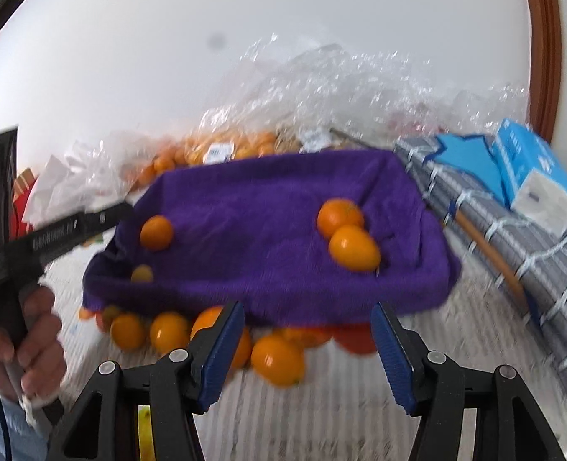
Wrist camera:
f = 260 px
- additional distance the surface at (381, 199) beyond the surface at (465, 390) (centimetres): 21
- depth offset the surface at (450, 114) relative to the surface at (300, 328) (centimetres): 16
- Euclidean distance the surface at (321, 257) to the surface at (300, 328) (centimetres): 6
